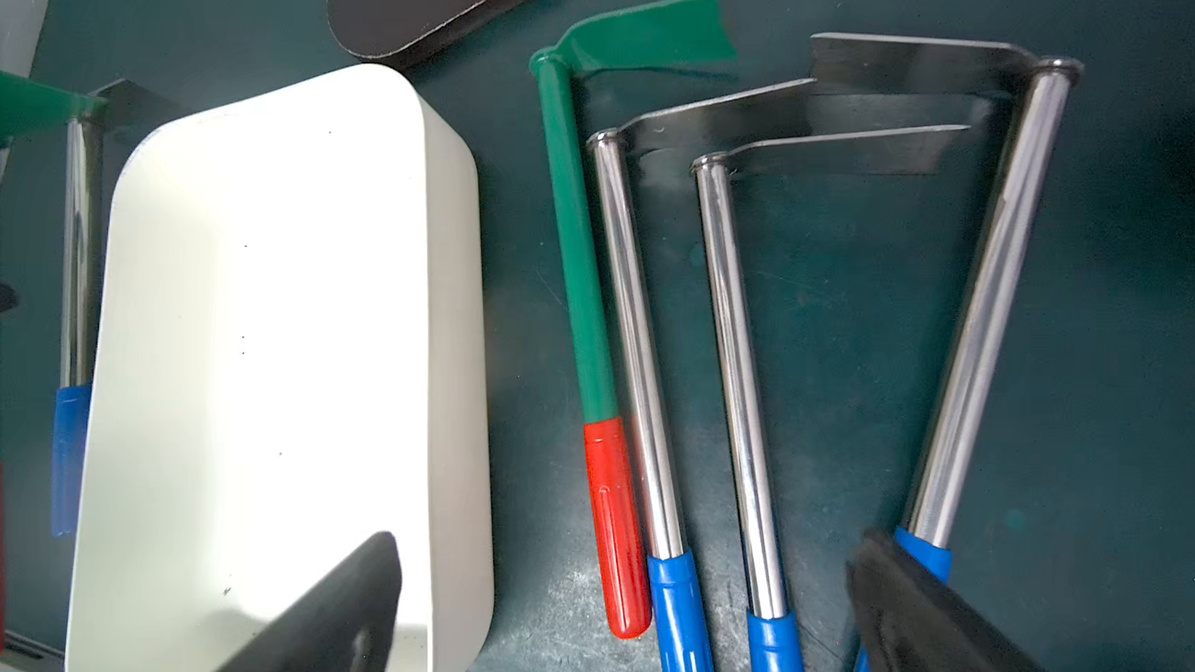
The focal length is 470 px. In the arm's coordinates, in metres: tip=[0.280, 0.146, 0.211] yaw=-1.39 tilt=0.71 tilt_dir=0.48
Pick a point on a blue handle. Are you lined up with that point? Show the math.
Blue handle: at (682, 626)
Going straight down, the gripper lands at: (703, 454)
Offset right in the image ≈ -0.012 m
Offset up in the image ≈ -0.080 m
Image right, in the arm's axes = (cos(yaw), sin(yaw)) = (cos(-1.39), sin(-1.39)) = (0.180, -0.984)
Image up, in the arm's axes = (-sin(yaw), cos(yaw)) = (0.984, 0.180)
Move = offset right × image right + offset up × image up = -0.012 × (0.180, -0.984) + (-0.080) × (0.984, 0.180) = (-0.081, -0.003) m
Target = tip + move = (0.280, 0.146) + (-0.081, -0.003) = (0.199, 0.143) m
Length of the move = √((-0.081)² + (-0.003)²) = 0.081 m
Lined up (within 0.02 m)? 0.081 ≥ 0.02, so no
